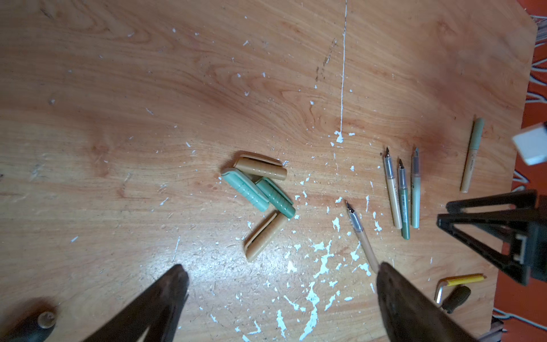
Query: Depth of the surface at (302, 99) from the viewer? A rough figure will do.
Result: About 226 millimeters.
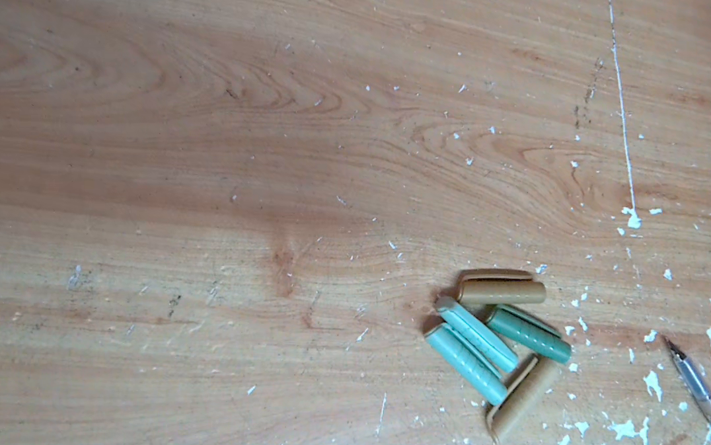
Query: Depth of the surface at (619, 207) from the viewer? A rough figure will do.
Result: About 305 millimeters.
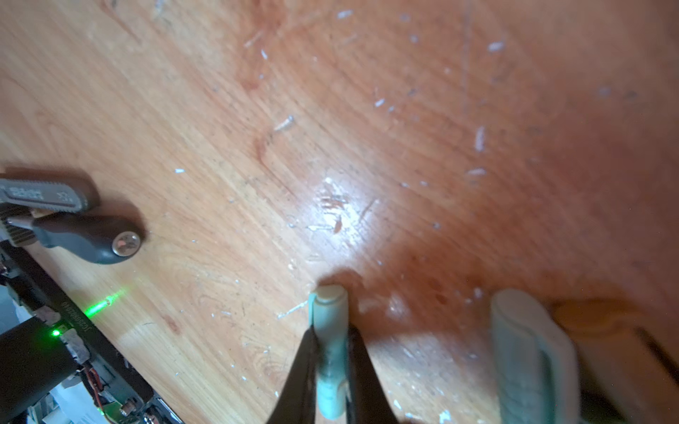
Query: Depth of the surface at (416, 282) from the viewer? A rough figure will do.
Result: About 77 millimeters.
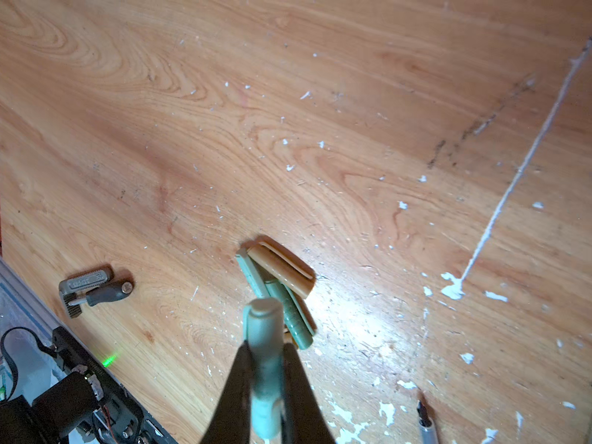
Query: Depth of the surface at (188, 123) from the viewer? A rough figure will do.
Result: About 205 millimeters.
